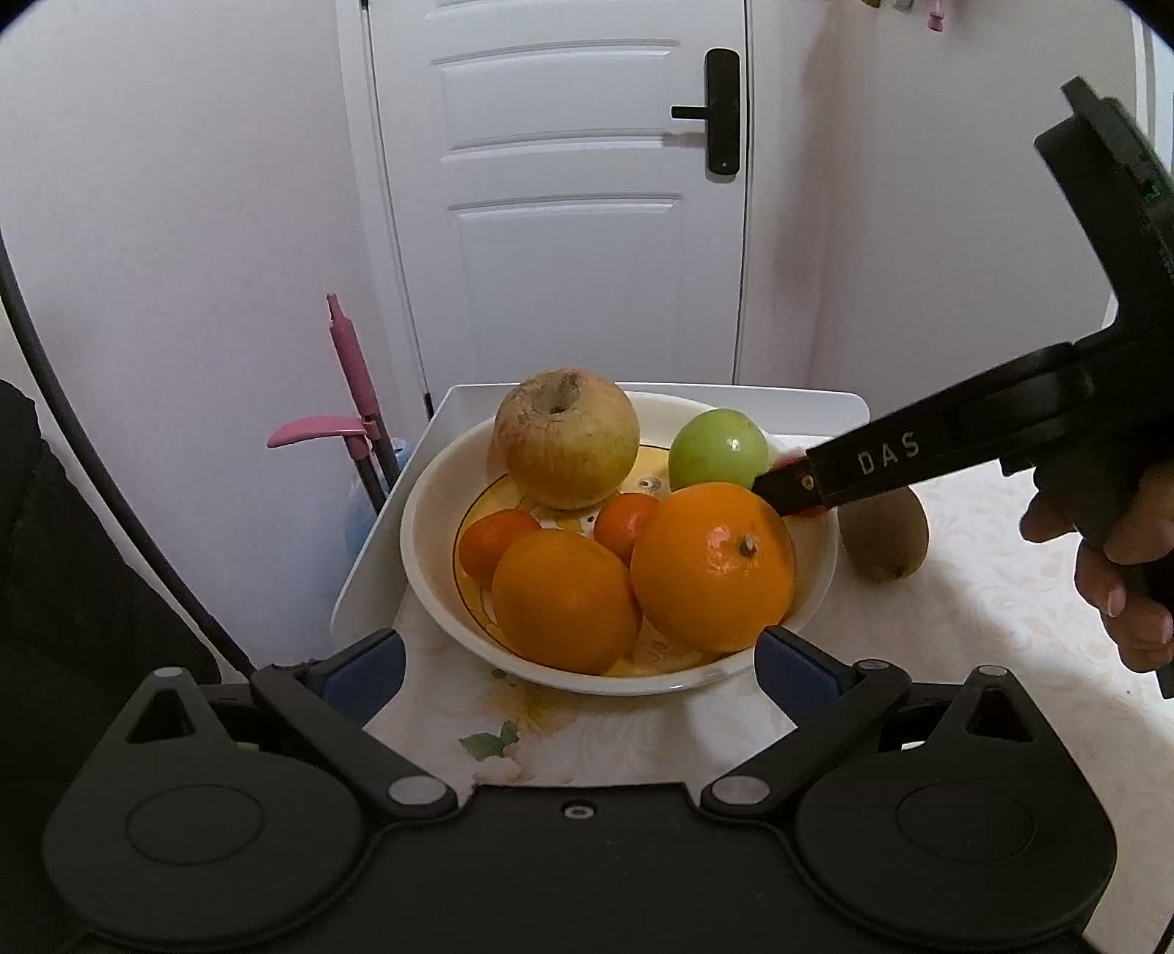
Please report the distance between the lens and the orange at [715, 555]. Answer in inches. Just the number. 6.9
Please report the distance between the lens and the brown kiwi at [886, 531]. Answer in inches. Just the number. 9.4
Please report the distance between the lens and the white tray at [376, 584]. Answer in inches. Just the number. 9.1
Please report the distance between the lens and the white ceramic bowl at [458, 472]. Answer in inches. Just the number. 11.4
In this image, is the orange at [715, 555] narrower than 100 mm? Yep
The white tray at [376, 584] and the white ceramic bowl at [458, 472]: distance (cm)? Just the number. 8.4
